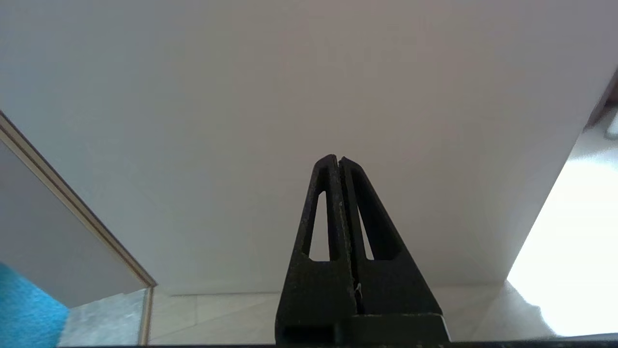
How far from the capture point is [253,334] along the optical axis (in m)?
0.78

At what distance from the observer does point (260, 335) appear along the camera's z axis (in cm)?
78.0
